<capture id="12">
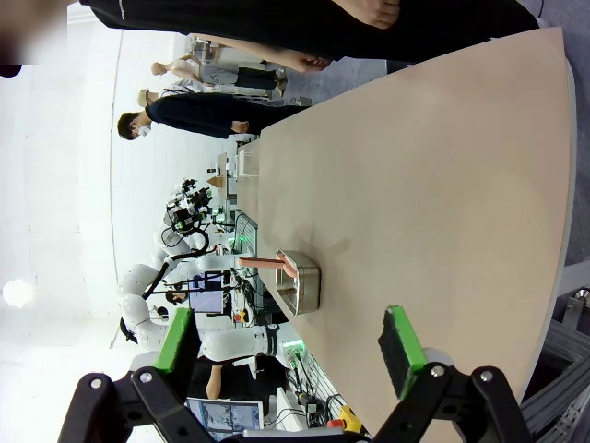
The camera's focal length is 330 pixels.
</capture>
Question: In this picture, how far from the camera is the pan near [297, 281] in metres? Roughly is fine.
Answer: 0.7 m.

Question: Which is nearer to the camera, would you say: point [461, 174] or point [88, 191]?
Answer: Point [461, 174].

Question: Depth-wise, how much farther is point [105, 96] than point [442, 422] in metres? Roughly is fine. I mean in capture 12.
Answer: 3.8 m.

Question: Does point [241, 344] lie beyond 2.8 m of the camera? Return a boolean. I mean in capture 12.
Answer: False

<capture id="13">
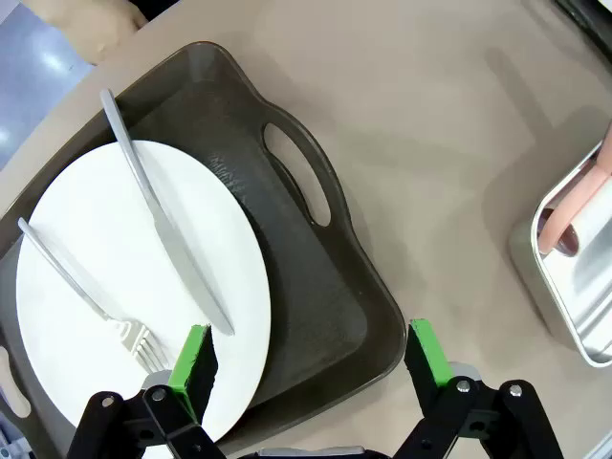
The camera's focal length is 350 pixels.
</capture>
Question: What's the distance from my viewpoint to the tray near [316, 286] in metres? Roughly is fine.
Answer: 0.2 m.

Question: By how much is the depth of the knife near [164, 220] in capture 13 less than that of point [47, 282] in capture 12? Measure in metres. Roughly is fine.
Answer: 3.9 m.

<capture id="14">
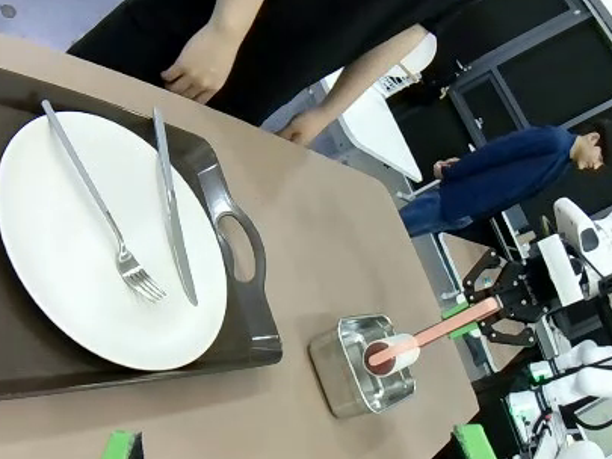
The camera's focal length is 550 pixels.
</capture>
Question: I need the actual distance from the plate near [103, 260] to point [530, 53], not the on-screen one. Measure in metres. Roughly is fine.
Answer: 4.6 m.

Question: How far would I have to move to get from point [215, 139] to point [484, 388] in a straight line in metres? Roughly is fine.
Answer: 1.7 m.

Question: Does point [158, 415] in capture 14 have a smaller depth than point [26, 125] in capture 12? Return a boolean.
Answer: True

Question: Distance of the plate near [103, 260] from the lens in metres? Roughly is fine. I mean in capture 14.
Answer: 0.4 m.

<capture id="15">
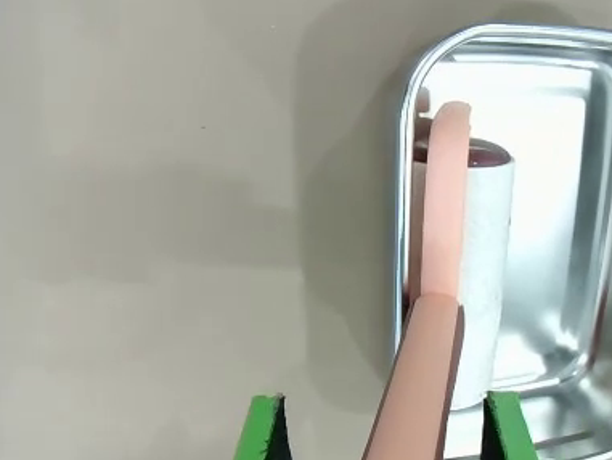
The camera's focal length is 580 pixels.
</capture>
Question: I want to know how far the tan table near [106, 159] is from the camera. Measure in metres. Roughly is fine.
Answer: 0.2 m.

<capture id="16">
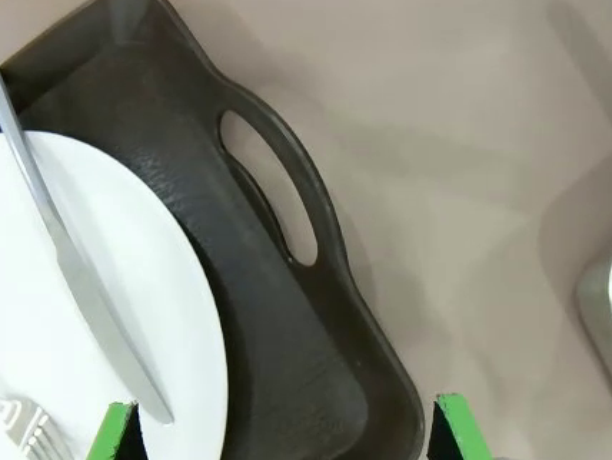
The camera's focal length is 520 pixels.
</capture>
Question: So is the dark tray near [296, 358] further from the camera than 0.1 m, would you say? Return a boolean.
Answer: True

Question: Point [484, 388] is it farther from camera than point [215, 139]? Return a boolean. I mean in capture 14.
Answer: True

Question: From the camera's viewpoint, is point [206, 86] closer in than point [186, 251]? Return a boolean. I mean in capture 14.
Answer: False

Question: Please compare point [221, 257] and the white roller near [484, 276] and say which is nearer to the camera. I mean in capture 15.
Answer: The white roller near [484, 276].

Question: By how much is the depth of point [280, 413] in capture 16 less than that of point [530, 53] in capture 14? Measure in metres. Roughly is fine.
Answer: 4.0 m.

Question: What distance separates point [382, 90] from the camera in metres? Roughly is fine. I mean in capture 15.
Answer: 0.2 m.

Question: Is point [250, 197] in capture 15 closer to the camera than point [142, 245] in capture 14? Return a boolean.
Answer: True

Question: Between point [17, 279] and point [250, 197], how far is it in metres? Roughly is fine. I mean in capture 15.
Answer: 0.1 m.

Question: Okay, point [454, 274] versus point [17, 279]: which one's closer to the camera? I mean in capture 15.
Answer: Point [454, 274].

